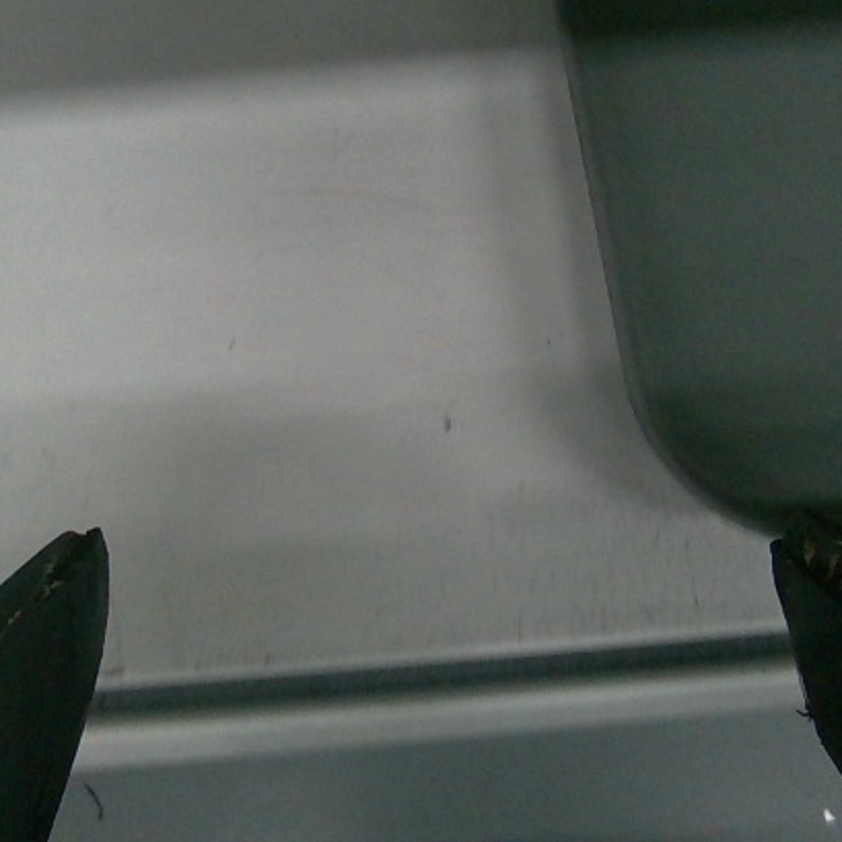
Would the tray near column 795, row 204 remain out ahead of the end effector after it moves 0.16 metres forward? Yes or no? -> No
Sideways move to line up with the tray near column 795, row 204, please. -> Close to 79 millimetres right.
